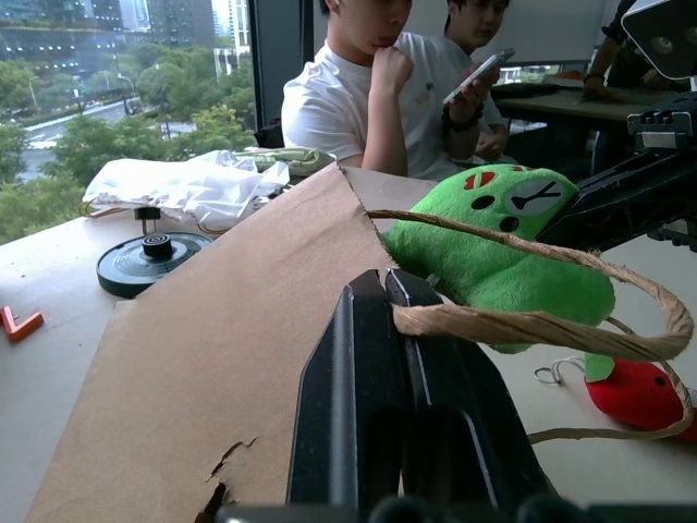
Prompt: Which one is closer up, the surface at (35, 324) or the surface at (297, 307)? Use a full sentence.
Response: Out of the surface at (35, 324) and the surface at (297, 307), closest to the camera is the surface at (297, 307).

Prompt: What's the camera depth reading for the surface at (59, 251)? Use a full sentence.
Response: In camera coordinates, the surface at (59, 251) has a depth of 0.501 meters.

Prompt: If I'm looking through this camera, how far away is the surface at (351, 146)? Use a full sentence.
Response: The estimated depth of the surface at (351, 146) from the camera is 0.894 meters.

Prompt: Which is at less depth: the surface at (563, 401) or the surface at (443, 250)? Use a full sentence.
Response: Weighing the surface at (563, 401) against the surface at (443, 250) for camera distance, the nearer is the surface at (443, 250).

Prompt: From where this photo was taken, how far away is the surface at (75, 221)? Use a full sentence.
Response: The camera depth at the surface at (75, 221) is 0.575 meters.

